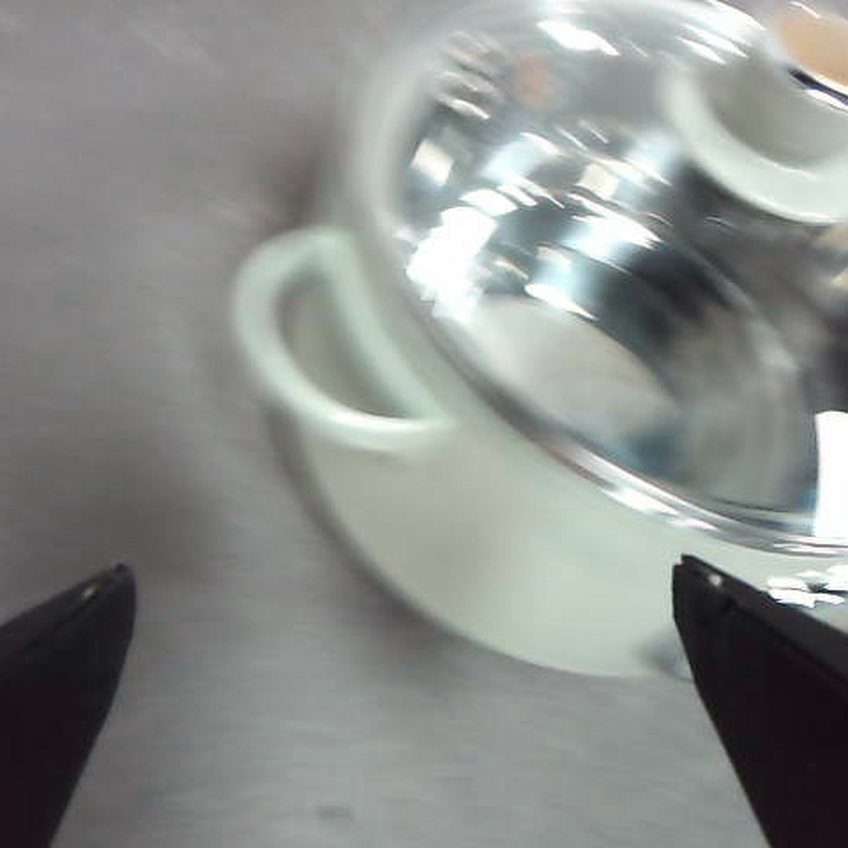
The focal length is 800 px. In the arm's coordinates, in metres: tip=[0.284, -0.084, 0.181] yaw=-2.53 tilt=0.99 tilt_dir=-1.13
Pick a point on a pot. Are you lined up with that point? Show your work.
Pot: at (598, 327)
Spot straight below the gripper: (285, 791)
Error right in the picture ≈ 0.138 m
Error up in the picture ≈ 0.217 m
Picture right, in the arm's axes = (cos(yaw), sin(yaw)) = (cos(-2.53), sin(-2.53)) = (-0.819, -0.574)
Picture up, in the arm's axes = (-sin(yaw), cos(yaw)) = (0.574, -0.819)
Move = error right · picture right + error up · picture up = 0.138 · (-0.819, -0.574) + 0.217 · (0.574, -0.819) = (0.012, -0.257) m
Target = tip + move = (0.284, -0.084) + (0.012, -0.257) = (0.296, -0.341) m
Distance to move = √(0.012² + (-0.257)²) = 0.257 m
Lined up (within 0.02 m)? 0.257 ≥ 0.02, so no
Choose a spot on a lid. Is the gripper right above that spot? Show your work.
Lid: at (668, 327)
Spot straight below the gripper: (285, 791)
Error right in the picture ≈ 0.164 m
Error up in the picture ≈ 0.206 m
Picture right, in the arm's axes = (cos(yaw), sin(yaw)) = (cos(-2.53), sin(-2.53)) = (-0.819, -0.574)
Picture up, in the arm's axes = (-sin(yaw), cos(yaw)) = (0.574, -0.819)
Move = error right · picture right + error up · picture up = 0.164 · (-0.819, -0.574) + 0.206 · (0.574, -0.819) = (-0.016, -0.263) m
Target = tip + move = (0.284, -0.084) + (-0.016, -0.263) = (0.268, -0.347) m
Distance to move = √((-0.016)² + (-0.263)²) = 0.263 m
Lined up (within 0.02 m)? 0.263 ≥ 0.02, so no
